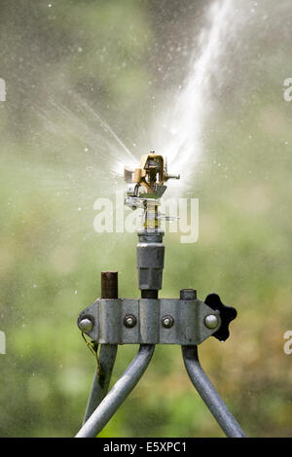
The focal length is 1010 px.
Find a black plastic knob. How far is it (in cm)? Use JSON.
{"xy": [224, 315], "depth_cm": 140.9}
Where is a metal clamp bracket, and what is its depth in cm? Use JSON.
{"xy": [149, 321], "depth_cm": 139.3}
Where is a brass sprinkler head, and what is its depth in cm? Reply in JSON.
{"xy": [147, 180], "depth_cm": 140.5}
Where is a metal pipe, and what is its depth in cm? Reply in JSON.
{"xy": [104, 353], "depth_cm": 141.0}
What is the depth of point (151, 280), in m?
1.397
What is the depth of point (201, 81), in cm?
173.1
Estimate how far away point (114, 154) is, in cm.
166.5
